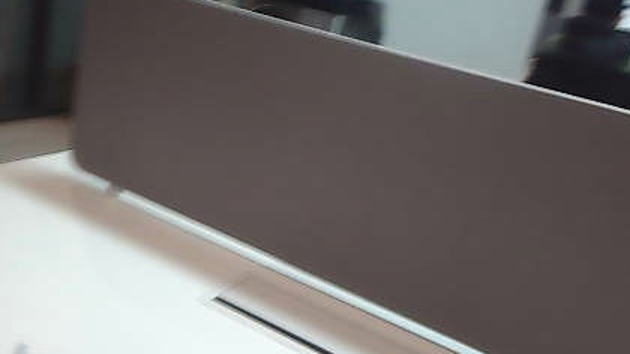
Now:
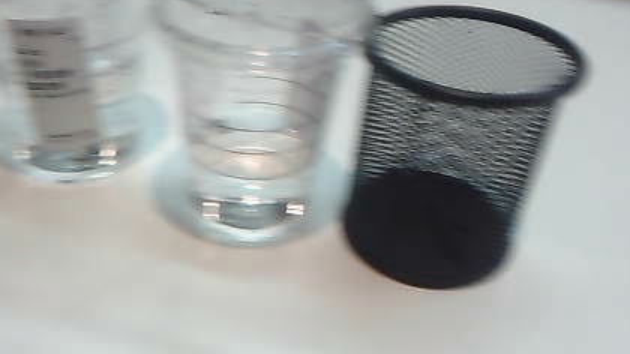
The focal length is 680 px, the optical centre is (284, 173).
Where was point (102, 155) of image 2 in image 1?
out of view
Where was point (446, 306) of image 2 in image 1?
out of view
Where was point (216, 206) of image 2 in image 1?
out of view
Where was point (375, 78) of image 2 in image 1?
out of view
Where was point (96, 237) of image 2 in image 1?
out of view
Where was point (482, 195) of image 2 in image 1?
out of view
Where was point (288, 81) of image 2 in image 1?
out of view
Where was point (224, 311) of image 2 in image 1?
out of view
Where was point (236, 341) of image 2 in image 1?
out of view
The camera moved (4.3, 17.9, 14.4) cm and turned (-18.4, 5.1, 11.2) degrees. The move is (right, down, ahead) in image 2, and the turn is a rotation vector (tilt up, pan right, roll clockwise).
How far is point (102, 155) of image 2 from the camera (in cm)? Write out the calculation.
Same point in image 1: out of view, so can't triangulate
Depth by eye: about 34.5 cm
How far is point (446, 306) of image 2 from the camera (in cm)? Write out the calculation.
Same point in image 1: out of view, so can't triangulate
Depth by eye: about 29.4 cm
